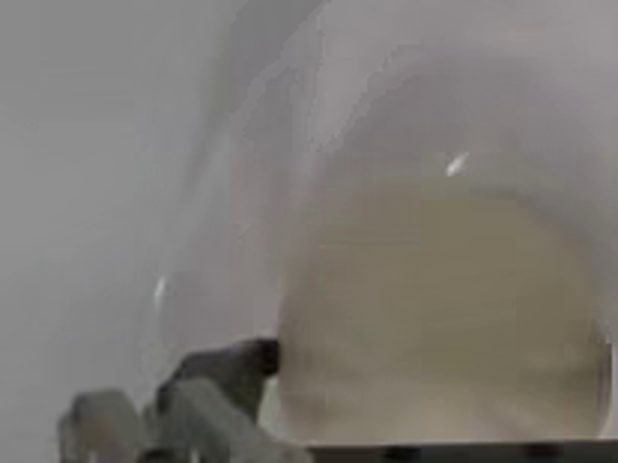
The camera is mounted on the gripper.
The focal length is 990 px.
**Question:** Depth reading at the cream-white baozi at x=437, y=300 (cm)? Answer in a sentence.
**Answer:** I'd say 22.7 centimetres.

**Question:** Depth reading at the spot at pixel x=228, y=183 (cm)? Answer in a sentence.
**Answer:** I'd say 24.2 centimetres.

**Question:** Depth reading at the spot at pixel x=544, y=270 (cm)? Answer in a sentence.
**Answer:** I'd say 22.9 centimetres.

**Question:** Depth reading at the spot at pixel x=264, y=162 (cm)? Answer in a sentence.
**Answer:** I'd say 24.2 centimetres.

